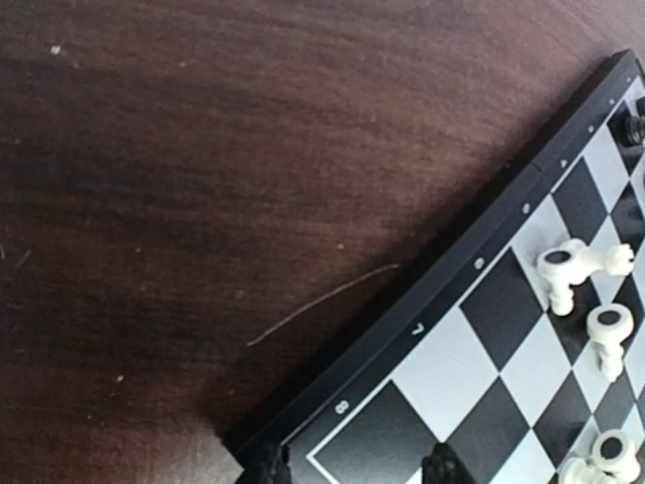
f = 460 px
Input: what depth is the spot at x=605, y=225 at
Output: It's about 177 millimetres away.
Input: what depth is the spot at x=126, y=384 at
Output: It's about 111 millimetres away.
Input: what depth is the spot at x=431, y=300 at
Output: It's about 133 millimetres away.
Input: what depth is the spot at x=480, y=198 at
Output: It's about 163 millimetres away.
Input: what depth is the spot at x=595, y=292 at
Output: It's about 170 millimetres away.
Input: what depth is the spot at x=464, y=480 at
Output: It's about 74 millimetres away.
